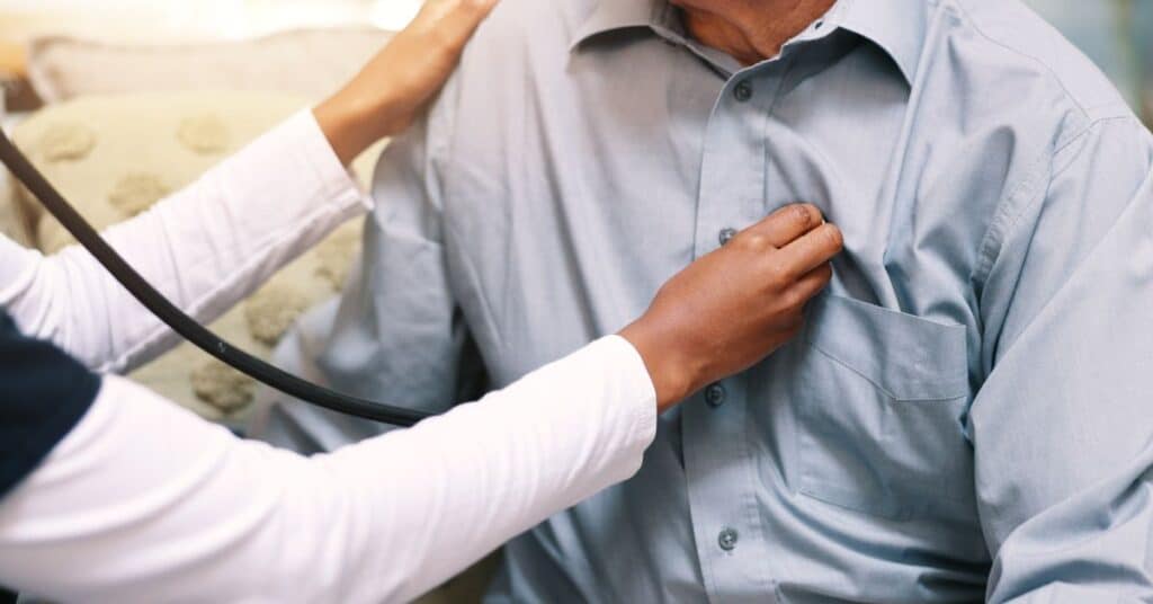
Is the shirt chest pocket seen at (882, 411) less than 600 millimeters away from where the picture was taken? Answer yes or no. No.
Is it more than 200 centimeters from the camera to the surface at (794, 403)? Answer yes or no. No.
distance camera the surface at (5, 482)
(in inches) 33.5 inches or so.
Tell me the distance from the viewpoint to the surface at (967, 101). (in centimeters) I'd say 108.2 centimeters.
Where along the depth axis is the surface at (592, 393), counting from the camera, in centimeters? Its depth is about 103.0 centimeters.
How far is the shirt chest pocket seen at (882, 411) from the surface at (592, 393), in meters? That's roughly 0.197 meters.
